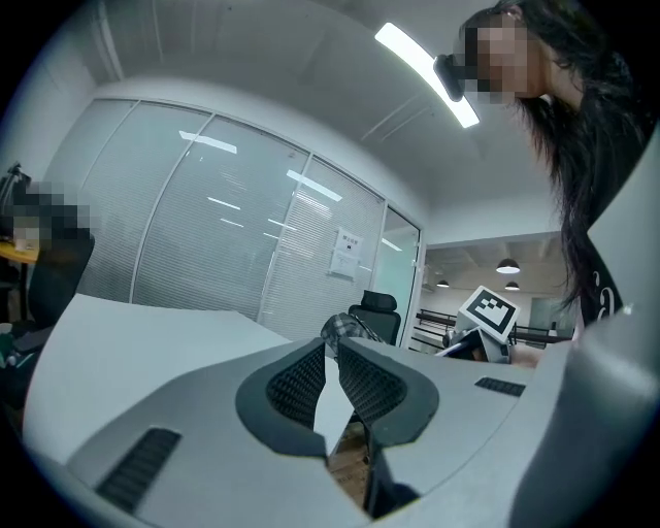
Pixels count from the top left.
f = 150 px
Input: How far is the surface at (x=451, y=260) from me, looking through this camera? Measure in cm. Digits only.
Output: 462.3
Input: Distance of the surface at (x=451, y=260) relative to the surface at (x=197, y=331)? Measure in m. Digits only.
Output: 6.303
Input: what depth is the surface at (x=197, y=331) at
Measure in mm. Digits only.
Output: 533
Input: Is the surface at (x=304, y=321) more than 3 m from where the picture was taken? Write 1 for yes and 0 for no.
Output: 0
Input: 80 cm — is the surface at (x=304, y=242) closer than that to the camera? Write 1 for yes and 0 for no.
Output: 0
